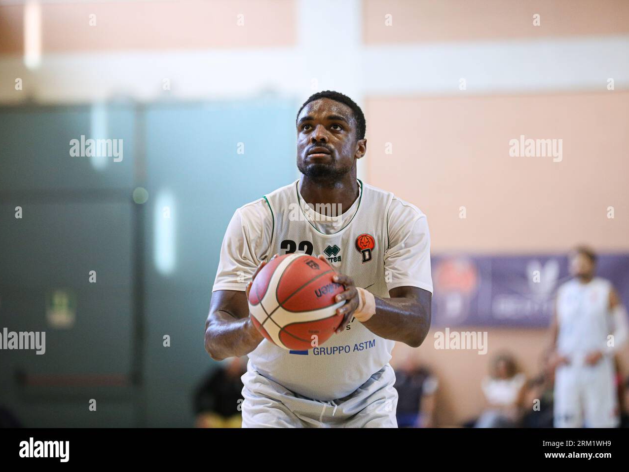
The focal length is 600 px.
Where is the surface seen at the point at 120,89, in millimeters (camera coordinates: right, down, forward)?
(-1651, -1250, 5147)

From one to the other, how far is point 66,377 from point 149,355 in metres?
0.69

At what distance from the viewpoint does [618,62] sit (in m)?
4.81

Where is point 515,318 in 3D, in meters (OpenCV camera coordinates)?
(1.59, 0.65, 4.77)

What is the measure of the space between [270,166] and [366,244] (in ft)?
8.73

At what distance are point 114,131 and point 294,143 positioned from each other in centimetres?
154

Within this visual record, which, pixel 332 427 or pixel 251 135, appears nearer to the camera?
pixel 332 427

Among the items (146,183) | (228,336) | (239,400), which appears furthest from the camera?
(146,183)

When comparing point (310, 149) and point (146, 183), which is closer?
point (310, 149)

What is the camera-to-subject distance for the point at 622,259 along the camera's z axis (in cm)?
477

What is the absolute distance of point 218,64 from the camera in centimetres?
507

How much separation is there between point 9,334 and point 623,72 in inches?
216

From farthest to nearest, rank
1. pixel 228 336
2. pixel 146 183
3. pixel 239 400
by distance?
pixel 146 183
pixel 239 400
pixel 228 336

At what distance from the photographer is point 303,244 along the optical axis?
2424 mm

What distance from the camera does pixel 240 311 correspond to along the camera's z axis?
2.32 metres

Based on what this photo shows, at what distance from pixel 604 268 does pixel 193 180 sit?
3377 mm

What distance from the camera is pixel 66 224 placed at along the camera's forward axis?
202 inches

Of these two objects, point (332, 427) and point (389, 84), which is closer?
point (332, 427)

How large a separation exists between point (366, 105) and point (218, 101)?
4.03 ft

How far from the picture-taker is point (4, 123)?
5.20 m

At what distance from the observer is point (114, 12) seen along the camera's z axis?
5.15m

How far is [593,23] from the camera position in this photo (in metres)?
4.78

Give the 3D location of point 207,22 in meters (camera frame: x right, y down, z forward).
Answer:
(-0.89, -1.77, 5.02)
